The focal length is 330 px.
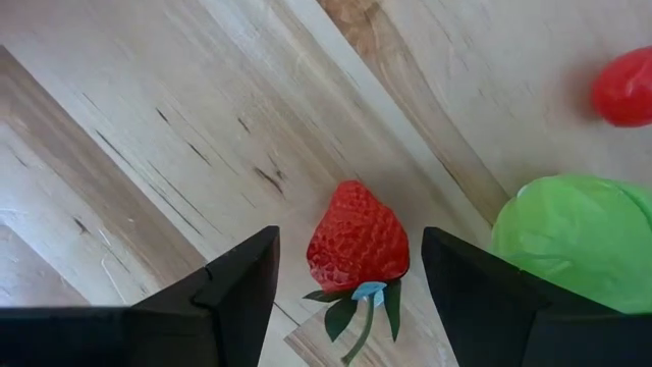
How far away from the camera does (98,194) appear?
11.4cm

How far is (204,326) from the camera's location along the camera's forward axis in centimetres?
5.3

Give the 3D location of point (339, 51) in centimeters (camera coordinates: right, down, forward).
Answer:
(0.4, -4.5, 11.0)

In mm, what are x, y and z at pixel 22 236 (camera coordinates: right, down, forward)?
(-108, 17, 115)

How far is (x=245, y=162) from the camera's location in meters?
0.115

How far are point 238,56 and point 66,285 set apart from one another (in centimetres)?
10.3

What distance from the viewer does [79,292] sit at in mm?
119

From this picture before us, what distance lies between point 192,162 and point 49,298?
7.4 cm

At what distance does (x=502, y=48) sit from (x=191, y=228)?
126 mm

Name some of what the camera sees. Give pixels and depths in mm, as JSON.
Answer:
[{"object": "red strawberry", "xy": [358, 242], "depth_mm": 94}]

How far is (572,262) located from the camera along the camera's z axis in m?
0.088

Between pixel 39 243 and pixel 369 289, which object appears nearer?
pixel 369 289

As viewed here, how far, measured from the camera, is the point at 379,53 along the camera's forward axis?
111 mm

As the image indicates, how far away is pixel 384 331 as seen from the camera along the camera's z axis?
0.424 ft

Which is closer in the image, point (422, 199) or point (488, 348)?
point (488, 348)

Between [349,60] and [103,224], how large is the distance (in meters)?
0.104

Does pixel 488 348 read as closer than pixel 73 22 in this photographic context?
Yes

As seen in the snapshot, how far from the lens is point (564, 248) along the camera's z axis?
0.293 ft
